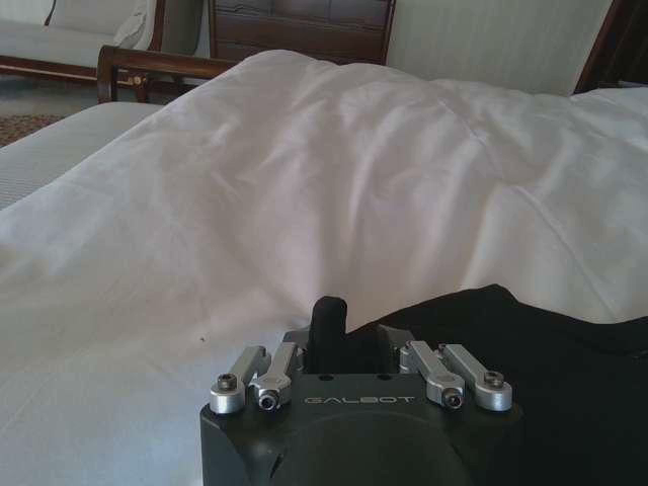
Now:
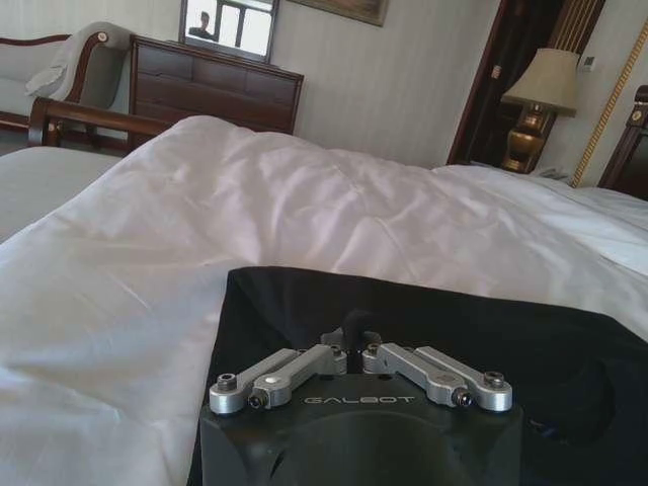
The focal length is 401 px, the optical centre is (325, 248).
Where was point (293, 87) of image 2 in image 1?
[385, 8]
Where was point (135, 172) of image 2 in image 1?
[156, 135]
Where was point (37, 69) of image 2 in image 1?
[124, 19]
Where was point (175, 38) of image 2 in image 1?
out of view
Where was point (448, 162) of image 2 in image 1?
[577, 89]
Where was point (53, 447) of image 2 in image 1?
out of view
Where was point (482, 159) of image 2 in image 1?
[631, 79]
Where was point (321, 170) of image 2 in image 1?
[423, 110]
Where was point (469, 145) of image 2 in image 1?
[611, 60]
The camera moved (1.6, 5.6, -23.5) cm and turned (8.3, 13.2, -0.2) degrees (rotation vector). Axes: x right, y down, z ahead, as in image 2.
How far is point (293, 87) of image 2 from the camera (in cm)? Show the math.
Match in image 1: (385, 8)
Lens distortion: small
Corrected for the turn = (385, 8) rotated by (-8.3, -13.2, 0.2) degrees = (292, 83)
Parallax in y = 83 − 87 = -4 px, too small to triangulate
Depth ≈ 288.0 cm
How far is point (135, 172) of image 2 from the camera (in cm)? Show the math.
Match in image 1: (156, 135)
Lens distortion: small
Corrected for the turn = (156, 135) rotated by (-8.3, -13.2, 0.2) degrees = (41, 184)
Parallax in x = 41 − 135 = -94 px
Pixels from centre = 41 − 325 = -284 px
Depth = (focal length × move right − pixels from centre × move ahead) ÷ parallax = (401 × 1.6 − (-284) × (-23.5)) ÷ (-94) = (641.6 − 6674) ÷ (-94) = -6032.4 ÷ (-94) = 64.2 cm
